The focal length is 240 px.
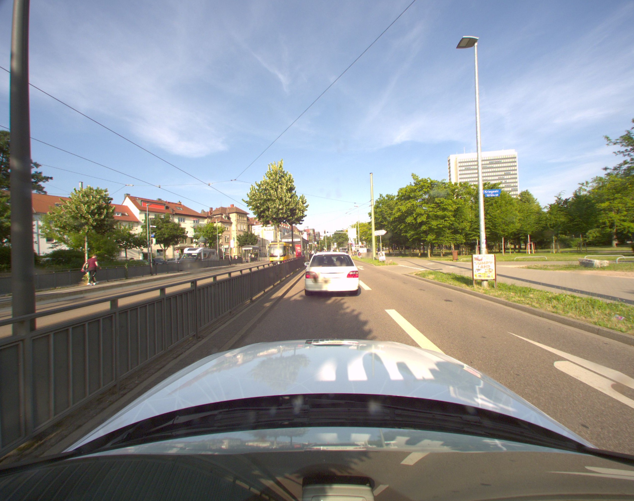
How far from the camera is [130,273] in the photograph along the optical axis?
16820mm

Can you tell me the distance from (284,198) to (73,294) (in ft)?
33.6

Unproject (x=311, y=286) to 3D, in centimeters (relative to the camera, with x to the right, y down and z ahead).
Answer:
(-30, 107, 695)

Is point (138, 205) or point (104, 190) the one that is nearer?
point (104, 190)

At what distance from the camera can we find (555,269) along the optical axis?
11.6 meters

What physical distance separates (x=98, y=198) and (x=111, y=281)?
5214 millimetres

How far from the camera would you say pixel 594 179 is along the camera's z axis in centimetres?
3708

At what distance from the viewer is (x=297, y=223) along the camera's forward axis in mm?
13756

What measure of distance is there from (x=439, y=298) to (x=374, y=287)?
268cm

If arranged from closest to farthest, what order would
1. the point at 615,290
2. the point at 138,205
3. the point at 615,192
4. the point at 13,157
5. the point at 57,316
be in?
1. the point at 13,157
2. the point at 615,290
3. the point at 57,316
4. the point at 615,192
5. the point at 138,205

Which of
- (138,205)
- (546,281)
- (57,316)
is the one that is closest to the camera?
(57,316)

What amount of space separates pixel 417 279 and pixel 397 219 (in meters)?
22.7

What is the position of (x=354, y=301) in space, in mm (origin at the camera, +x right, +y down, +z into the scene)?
(964, 1517, 6954)

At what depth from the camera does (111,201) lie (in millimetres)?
14957

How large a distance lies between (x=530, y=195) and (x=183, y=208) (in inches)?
3414

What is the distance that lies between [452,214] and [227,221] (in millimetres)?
70250

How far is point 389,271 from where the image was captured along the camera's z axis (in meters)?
16.9

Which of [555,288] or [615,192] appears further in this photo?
[615,192]

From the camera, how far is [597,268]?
10772mm

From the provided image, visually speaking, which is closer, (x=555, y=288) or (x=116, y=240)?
(x=555, y=288)

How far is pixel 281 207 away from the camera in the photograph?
1223 centimetres

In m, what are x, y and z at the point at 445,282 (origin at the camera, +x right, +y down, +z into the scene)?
(4.94, 1.33, 9.48)

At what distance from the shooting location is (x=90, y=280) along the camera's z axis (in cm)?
1262
